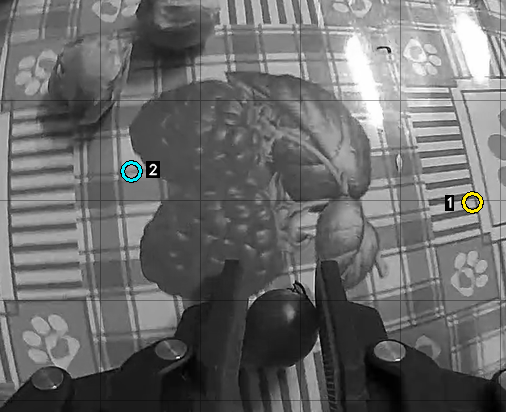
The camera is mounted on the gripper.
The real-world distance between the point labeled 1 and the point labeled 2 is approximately 13.5 cm.
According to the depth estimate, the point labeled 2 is 13.3 cm from the camera.
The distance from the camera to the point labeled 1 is 15.4 cm.
